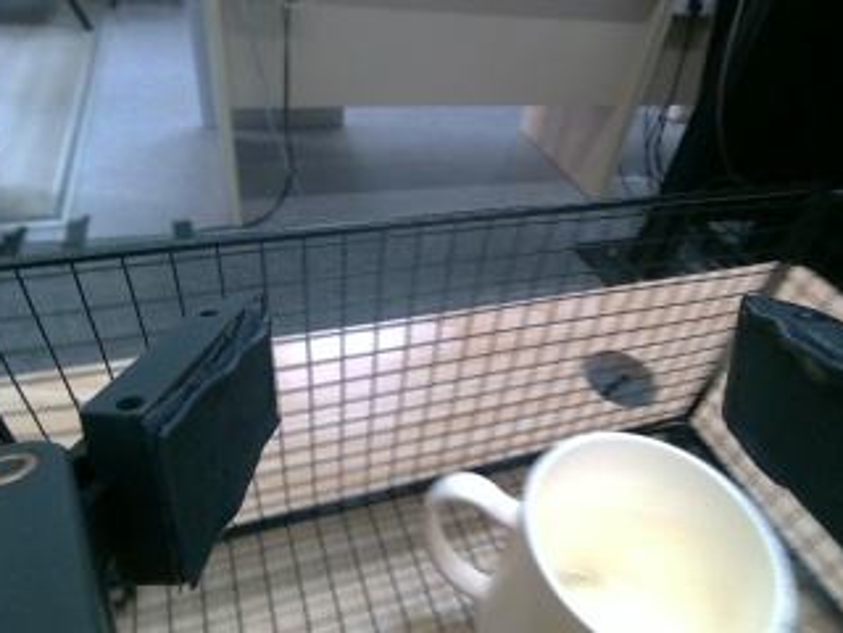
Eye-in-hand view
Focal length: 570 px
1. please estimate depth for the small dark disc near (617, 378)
14.8 in.
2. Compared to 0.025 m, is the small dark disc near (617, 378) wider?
Yes.
